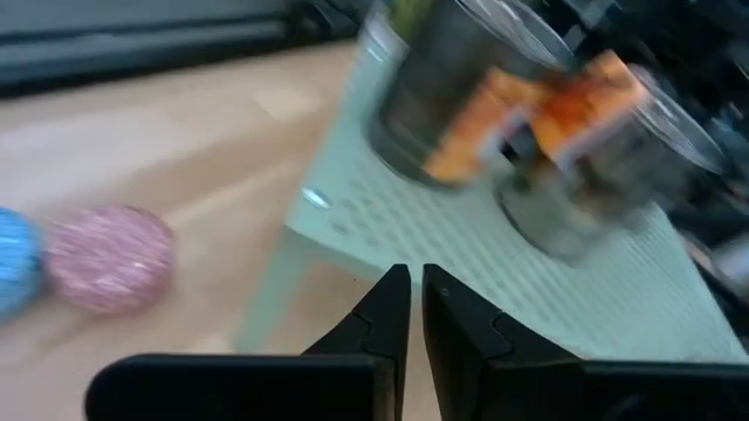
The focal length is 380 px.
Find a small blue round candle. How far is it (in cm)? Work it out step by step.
Position in the image: (19, 235)
Edges: (21, 215), (21, 309)
Size in pixels = 309 − 215 = 94 px
True size ≈ 5.1 cm
Depth = focal length × true size ÷ size in pixels = 380 × 5.1 ÷ 94 = 20.6 cm
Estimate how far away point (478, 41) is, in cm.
15.9
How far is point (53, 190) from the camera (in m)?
0.26
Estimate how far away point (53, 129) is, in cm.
28.6
